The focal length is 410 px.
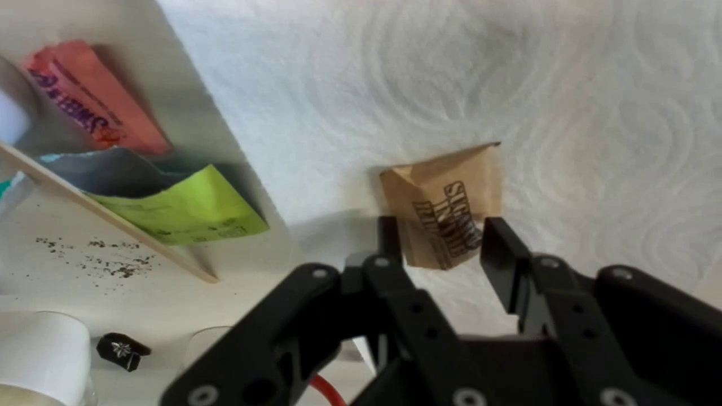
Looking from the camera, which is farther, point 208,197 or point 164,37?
point 208,197

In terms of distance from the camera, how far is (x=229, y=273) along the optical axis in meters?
0.221

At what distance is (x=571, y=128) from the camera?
0.479ft

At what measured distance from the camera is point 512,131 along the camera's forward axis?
5.80 inches

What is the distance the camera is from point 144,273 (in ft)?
0.732

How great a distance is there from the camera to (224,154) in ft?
0.547

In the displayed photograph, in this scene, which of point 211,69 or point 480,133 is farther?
point 480,133

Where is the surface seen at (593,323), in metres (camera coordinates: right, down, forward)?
(0.051, 0.026, 0.091)

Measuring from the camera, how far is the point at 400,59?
131mm

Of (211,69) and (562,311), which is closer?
(562,311)

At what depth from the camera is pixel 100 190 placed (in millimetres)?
148

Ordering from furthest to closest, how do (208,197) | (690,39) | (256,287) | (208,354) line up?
1. (256,287)
2. (208,197)
3. (690,39)
4. (208,354)

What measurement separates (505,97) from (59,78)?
0.145m

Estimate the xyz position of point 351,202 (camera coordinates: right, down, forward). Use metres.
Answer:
(-0.005, -0.001, 0.162)

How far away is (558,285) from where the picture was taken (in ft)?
0.369

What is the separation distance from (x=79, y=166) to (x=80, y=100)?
0.075 feet

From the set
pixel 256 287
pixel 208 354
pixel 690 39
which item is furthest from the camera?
pixel 256 287

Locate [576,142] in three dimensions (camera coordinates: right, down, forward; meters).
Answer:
(0.077, -0.022, 0.149)

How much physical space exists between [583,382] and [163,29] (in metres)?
0.148

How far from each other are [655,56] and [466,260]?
0.096 metres

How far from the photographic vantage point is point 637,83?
134mm

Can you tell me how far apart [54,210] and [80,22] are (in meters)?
0.100

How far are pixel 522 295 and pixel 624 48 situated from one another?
0.083 m
